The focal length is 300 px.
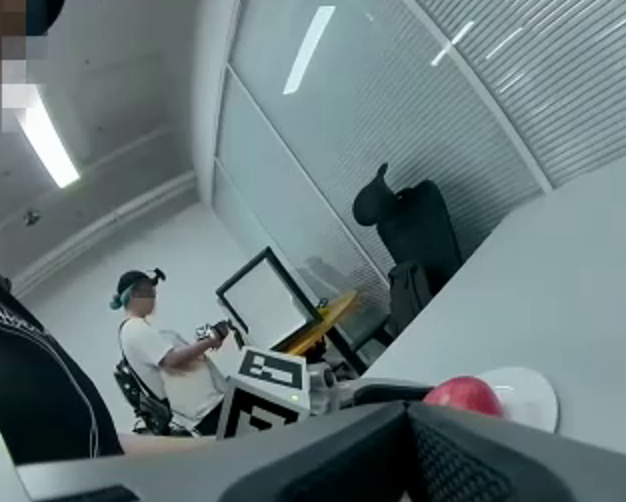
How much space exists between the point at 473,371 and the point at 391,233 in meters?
1.027

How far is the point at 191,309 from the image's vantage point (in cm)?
365.8

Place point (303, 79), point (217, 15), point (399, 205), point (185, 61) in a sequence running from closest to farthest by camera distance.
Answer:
1. point (399, 205)
2. point (303, 79)
3. point (217, 15)
4. point (185, 61)

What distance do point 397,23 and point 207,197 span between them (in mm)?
3279

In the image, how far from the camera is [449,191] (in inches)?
42.49

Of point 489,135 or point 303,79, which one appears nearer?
point 489,135

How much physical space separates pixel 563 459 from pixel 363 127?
1371mm

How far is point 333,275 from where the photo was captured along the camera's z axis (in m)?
2.262

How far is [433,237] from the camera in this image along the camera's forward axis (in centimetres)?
102.3

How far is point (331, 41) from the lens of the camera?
1.164 m

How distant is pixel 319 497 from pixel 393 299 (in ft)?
3.997

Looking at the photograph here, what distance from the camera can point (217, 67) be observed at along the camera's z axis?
6.574ft

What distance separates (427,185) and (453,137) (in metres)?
0.202

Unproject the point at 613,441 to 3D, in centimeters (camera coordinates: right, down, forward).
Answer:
(19.4, 13.6, 11.7)

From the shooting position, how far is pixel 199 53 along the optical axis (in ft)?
6.998

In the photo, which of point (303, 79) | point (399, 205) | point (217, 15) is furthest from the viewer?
point (217, 15)

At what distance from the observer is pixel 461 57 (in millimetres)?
763

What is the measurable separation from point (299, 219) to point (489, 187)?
146.1 centimetres

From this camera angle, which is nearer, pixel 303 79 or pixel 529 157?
pixel 529 157

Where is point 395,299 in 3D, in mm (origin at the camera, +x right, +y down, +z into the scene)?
(329, 199, 1204)

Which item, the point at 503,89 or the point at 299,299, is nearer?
the point at 503,89

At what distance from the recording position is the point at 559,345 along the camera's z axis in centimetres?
23.8

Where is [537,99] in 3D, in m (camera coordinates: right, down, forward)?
(0.596, -0.449, 0.641)
